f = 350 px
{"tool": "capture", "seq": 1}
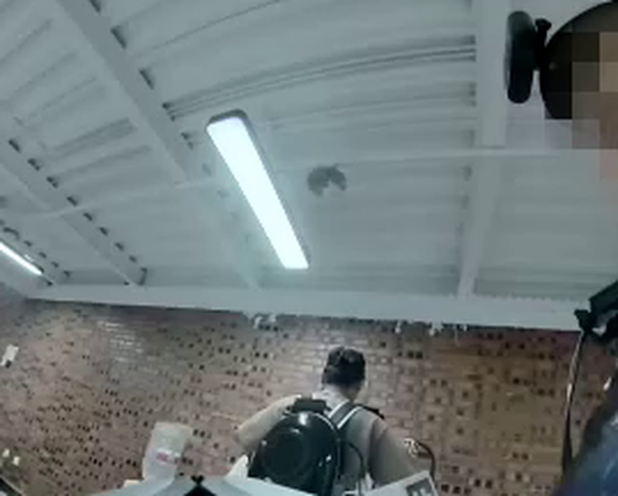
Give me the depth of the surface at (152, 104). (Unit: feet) roughly 5.9 feet
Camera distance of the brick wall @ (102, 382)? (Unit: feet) roughly 9.2 feet
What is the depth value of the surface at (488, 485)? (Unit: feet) roughly 6.1 feet
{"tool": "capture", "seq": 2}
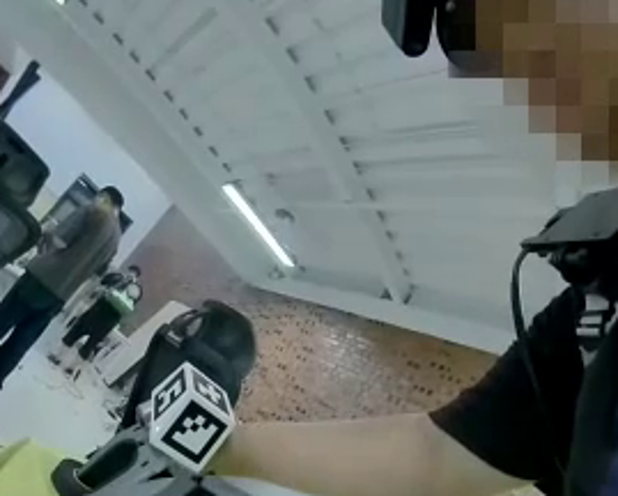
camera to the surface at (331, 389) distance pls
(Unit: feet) roughly 10.6 feet
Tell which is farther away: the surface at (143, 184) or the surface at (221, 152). the surface at (143, 184)
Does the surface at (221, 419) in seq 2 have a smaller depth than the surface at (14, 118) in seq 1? yes
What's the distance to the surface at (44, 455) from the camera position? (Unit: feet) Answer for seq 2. roughly 1.0 feet
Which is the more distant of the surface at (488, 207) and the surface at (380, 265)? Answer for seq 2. the surface at (380, 265)
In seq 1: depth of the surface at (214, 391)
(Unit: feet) roughly 8.4 feet
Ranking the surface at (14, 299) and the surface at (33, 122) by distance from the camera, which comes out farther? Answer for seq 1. the surface at (14, 299)
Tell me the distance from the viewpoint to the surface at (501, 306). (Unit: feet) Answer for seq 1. roughly 8.4 feet
